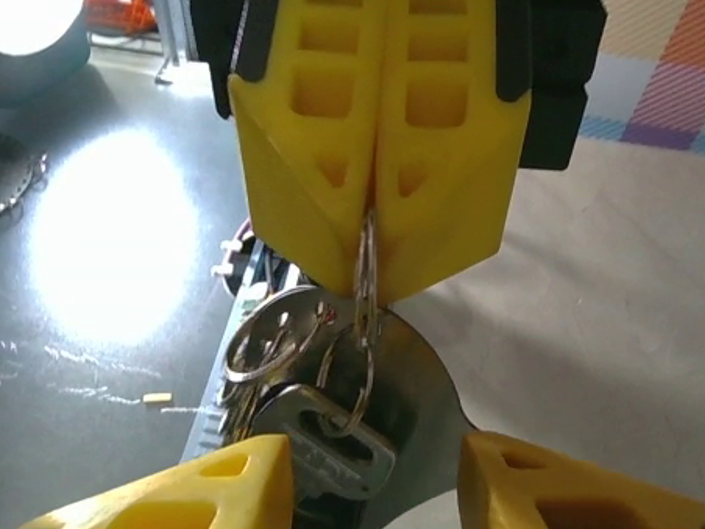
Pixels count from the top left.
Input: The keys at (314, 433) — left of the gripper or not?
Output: Yes.
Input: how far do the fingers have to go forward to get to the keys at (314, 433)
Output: Approx. 1.3 cm.
